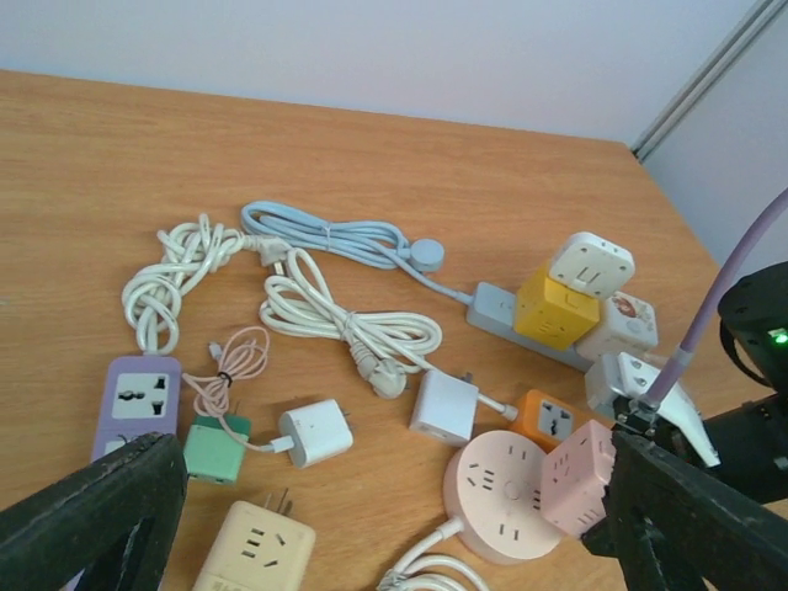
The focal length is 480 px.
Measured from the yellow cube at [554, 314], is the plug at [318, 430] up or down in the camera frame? down
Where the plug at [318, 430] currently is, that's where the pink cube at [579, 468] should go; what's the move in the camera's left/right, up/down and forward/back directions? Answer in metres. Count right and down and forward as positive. (-0.188, -0.020, 0.025)
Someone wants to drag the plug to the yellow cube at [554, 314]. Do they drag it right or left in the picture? right
